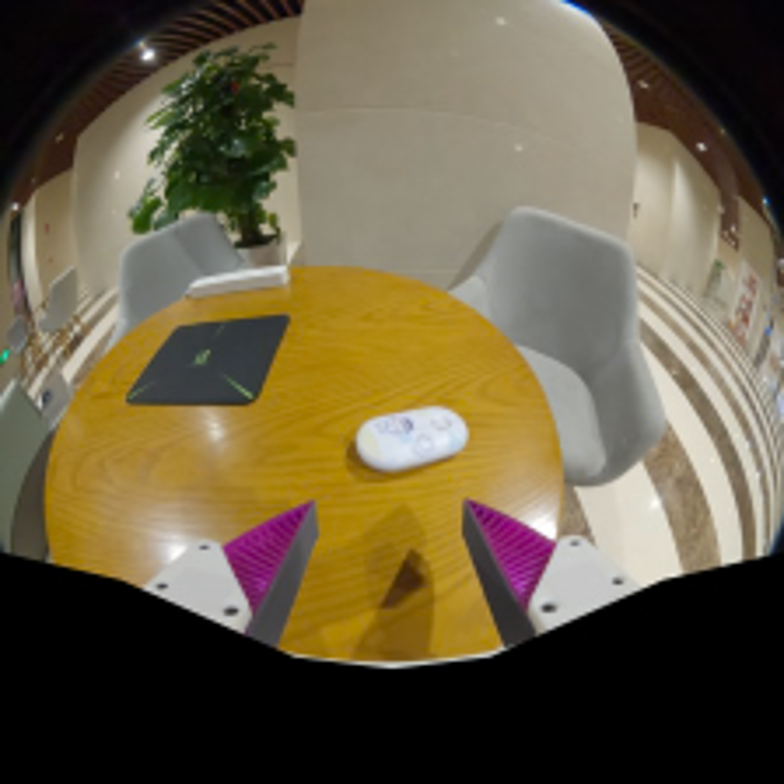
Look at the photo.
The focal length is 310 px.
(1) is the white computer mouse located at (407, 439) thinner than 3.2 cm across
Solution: no
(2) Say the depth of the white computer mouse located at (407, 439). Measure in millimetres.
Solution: Looks like 271 mm.
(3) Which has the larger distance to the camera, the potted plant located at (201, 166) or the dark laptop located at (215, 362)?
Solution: My answer is the potted plant.
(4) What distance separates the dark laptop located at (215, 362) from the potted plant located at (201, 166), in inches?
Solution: I get 57.1 in.
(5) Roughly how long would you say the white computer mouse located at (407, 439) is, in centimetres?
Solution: 10.3 cm end to end.
